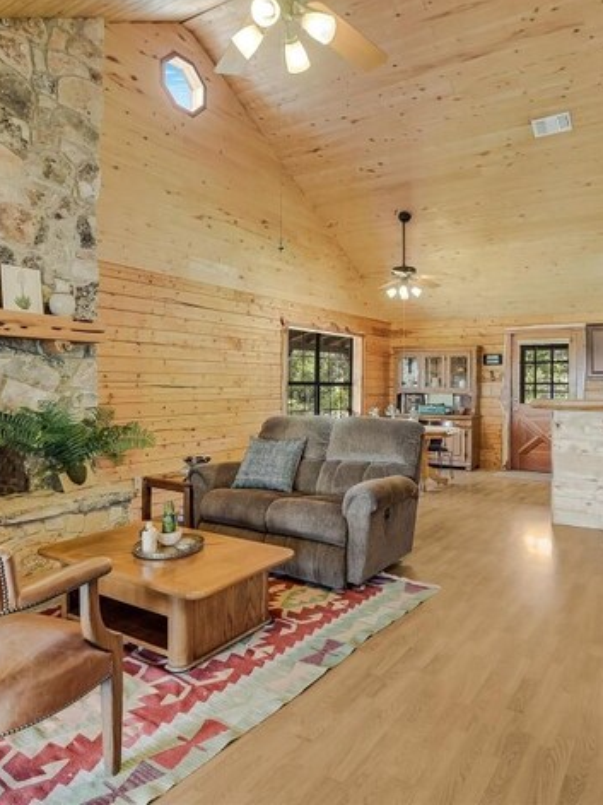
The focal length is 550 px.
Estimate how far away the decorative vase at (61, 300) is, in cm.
405.9
